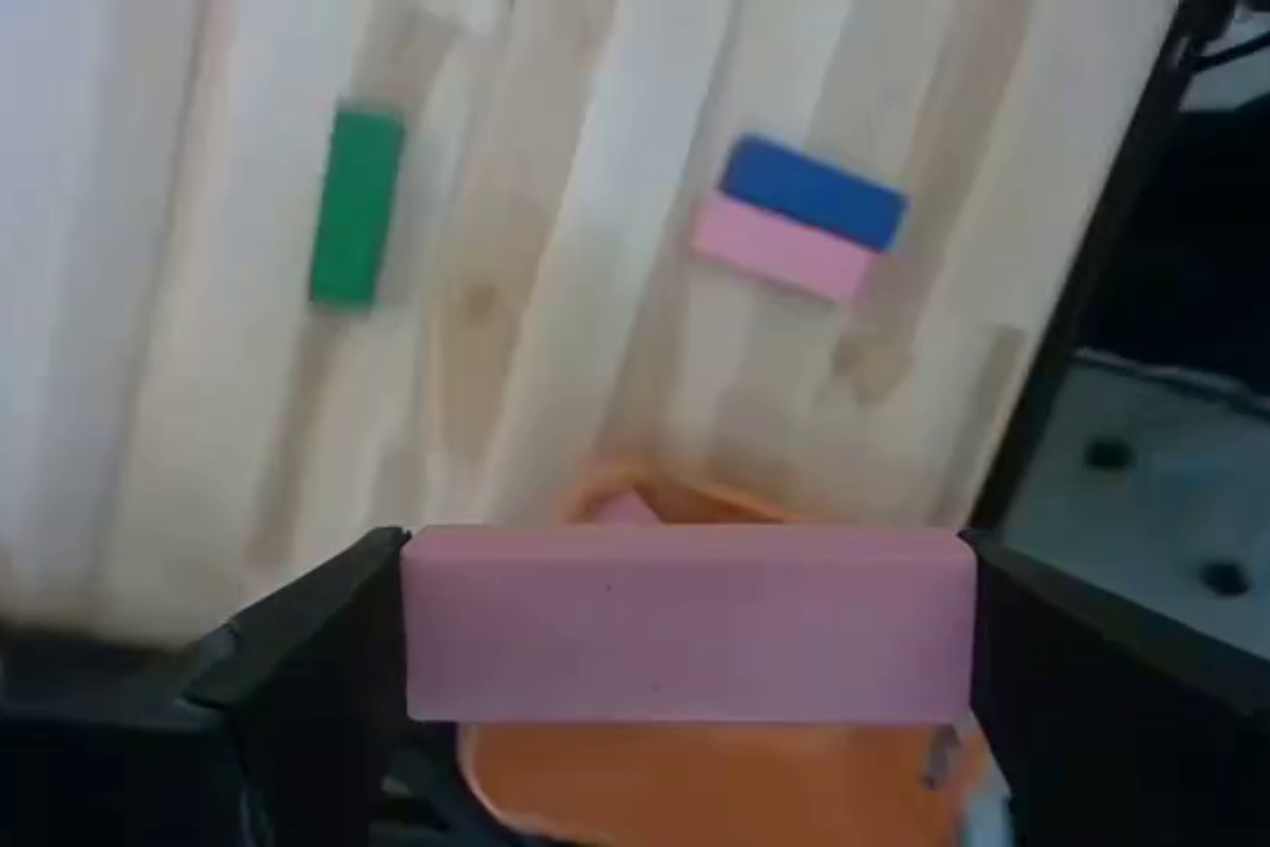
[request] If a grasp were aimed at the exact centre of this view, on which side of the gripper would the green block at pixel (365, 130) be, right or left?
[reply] left
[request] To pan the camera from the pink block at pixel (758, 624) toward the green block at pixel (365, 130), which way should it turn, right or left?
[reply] left
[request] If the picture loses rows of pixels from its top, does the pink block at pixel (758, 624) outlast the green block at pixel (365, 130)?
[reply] yes
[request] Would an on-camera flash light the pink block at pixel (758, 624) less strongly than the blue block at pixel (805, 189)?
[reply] no
